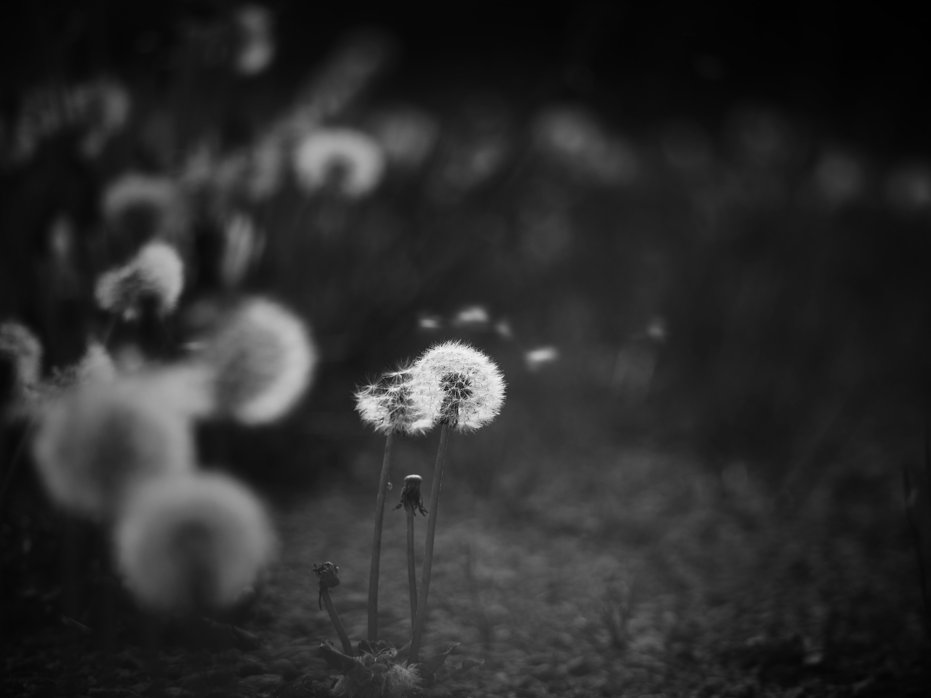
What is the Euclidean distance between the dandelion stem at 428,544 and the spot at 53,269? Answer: 0.383 meters.
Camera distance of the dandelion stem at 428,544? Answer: 0.575 meters.
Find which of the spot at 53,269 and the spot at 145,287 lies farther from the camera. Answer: The spot at 53,269.
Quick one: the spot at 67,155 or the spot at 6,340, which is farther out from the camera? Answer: The spot at 67,155.
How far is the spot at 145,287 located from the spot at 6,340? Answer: 0.088 meters.
